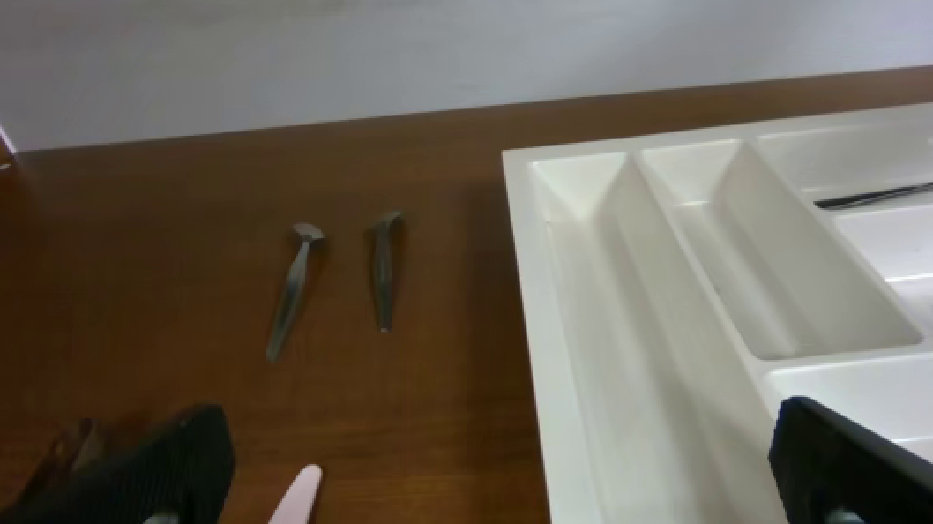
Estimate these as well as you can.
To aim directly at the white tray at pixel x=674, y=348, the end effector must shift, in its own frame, down.
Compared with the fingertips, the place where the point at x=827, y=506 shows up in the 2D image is lower.
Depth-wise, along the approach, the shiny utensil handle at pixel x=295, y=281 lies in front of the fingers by 264 millimeters.
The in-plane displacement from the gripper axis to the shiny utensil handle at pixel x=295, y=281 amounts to 144 millimeters left and 132 millimeters down.
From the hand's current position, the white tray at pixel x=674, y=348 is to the right.
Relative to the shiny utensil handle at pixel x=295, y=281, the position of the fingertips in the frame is lower.
